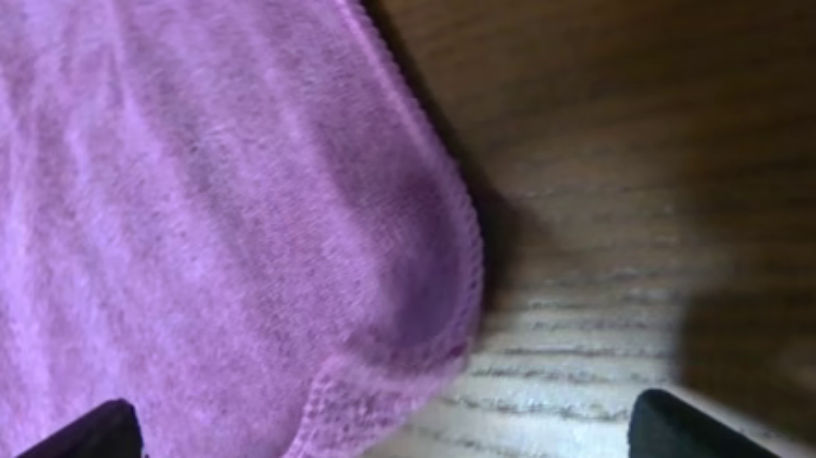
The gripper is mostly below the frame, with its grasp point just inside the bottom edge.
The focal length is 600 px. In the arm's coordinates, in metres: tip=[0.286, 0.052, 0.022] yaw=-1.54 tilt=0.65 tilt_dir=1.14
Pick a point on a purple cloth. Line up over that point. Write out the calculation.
Purple cloth: at (104, 106)
Where the gripper would land: (477, 364)
Error right in the picture ~ -0.124 m
Error up in the picture ~ 0.055 m
Picture right, in the arm's axes = (cos(yaw), sin(yaw)) = (cos(-1.54), sin(-1.54)) = (0.031, -1.000)
Picture up, in the arm's axes = (-sin(yaw), cos(yaw)) = (1.000, 0.031)
Move = error right * picture right + error up * picture up = -0.124 * (0.031, -1.000) + 0.055 * (1.000, 0.031) = (0.051, 0.126) m
Target = tip + move = (0.286, 0.052) + (0.051, 0.126) = (0.337, 0.178) m
Distance to move = sqrt(0.051**2 + 0.126**2) = 0.136 m
Lined up before moving (within 0.02 m)? 0.136 >= 0.02, so no
